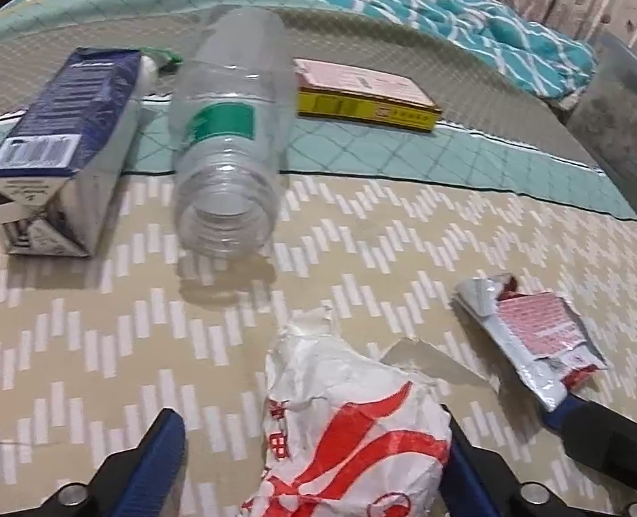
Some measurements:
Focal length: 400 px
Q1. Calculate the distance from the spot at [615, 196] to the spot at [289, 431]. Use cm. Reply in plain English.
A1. It's about 48.1 centimetres.

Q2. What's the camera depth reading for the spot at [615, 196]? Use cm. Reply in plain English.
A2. Somewhere near 38.2 centimetres.

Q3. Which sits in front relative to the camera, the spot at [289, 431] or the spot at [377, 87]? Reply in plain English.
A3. The spot at [289, 431] is closer.

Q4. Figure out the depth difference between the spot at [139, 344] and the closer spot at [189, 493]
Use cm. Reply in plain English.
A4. About 2.6 centimetres.

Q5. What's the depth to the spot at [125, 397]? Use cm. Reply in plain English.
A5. Depth: 11.6 centimetres.

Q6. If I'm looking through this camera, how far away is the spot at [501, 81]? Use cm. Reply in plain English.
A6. Depth: 47.9 centimetres.

